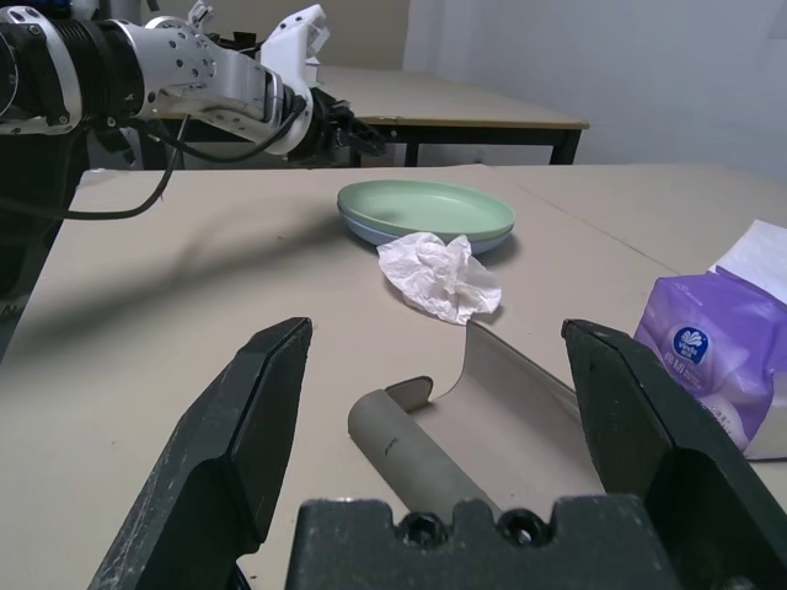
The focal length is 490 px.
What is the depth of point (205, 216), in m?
0.52
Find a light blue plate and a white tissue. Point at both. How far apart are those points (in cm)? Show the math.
Light blue plate: at (362, 230), depth ≈ 45.9 cm
White tissue: at (438, 277), depth ≈ 37.8 cm
Gap across the image ≈ 7.9 cm
Depth gap = 45.9 - 37.8 = 8.1 cm
Distance = sqrt(gap across the image^2 + depth gap^2) = sqrt(7.9^2 + 8.1^2) = 11.3 cm
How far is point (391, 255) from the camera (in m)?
0.40
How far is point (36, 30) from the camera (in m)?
0.26
